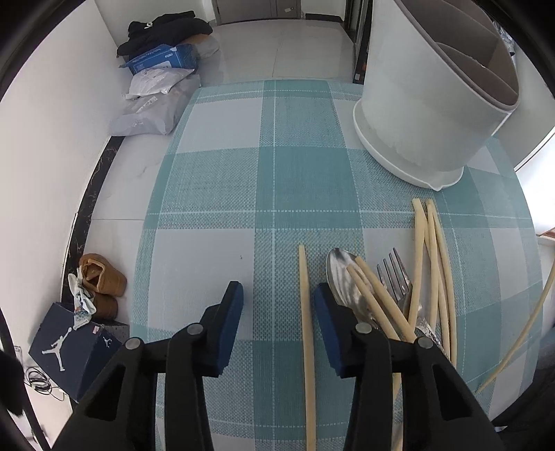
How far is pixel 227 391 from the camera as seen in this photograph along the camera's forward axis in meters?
0.105

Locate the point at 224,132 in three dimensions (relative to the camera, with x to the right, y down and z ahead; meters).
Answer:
(-0.047, -0.093, 0.170)

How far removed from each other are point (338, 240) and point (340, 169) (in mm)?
57

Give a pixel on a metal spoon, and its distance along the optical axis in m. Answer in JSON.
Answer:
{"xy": [342, 274], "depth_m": 0.117}

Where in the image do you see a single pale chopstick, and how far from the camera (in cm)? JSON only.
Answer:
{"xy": [306, 312], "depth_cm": 11.8}

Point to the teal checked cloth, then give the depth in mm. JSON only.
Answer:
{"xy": [278, 173], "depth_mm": 153}

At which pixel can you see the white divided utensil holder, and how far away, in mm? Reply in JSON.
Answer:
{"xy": [423, 115], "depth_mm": 86}

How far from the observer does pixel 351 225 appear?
13.8 cm

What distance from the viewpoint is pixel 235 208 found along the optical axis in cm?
14.5

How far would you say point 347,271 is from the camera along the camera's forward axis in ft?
0.386

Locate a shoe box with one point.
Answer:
(69, 350)

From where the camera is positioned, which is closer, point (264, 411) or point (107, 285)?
point (264, 411)

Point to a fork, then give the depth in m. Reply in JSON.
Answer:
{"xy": [395, 278], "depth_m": 0.123}

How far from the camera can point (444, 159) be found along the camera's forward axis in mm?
106

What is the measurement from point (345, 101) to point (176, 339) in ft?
0.787

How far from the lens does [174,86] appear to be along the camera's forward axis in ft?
2.272

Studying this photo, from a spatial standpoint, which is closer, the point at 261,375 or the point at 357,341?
the point at 357,341

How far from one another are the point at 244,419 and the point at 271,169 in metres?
0.176

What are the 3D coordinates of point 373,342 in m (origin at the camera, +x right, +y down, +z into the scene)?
(0.036, 0.040, 0.068)

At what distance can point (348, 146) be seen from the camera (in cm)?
16.0

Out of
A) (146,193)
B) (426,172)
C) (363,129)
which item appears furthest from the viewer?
(146,193)

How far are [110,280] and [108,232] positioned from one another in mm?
237

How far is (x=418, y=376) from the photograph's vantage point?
0.163ft
